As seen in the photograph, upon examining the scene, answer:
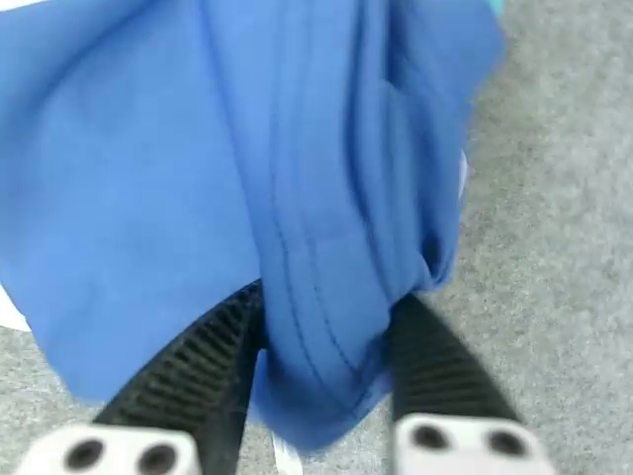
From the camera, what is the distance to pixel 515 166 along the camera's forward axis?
0.21 m

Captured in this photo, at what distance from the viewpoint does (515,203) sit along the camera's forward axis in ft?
0.72

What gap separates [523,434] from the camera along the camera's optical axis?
7.8 cm

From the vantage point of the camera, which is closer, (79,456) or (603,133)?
(79,456)

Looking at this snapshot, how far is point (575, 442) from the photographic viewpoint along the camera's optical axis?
27.4 centimetres

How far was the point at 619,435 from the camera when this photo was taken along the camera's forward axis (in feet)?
0.90

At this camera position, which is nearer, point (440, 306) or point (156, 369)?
point (156, 369)

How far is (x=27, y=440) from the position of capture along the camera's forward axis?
239 mm

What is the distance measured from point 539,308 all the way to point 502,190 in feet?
0.23

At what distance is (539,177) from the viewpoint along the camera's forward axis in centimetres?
21.7

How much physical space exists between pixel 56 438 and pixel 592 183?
238 millimetres

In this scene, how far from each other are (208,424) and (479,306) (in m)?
0.19

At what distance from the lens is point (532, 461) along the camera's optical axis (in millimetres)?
74

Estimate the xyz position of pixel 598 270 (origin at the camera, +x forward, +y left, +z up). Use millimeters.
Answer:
(236, -150, -19)

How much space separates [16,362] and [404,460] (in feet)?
0.73

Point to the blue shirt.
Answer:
[326,198]

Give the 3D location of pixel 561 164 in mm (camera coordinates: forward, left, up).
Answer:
(216, -119, 33)

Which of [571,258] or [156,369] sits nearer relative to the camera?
[156,369]
